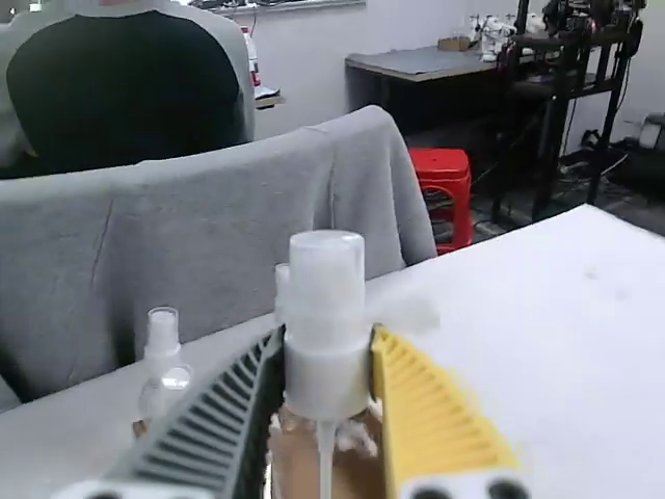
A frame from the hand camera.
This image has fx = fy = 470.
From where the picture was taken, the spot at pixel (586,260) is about 50.2cm away.
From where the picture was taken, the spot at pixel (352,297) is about 11.5cm away.
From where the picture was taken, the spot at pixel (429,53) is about 161.0cm away.
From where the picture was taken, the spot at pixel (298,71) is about 171.1cm away.
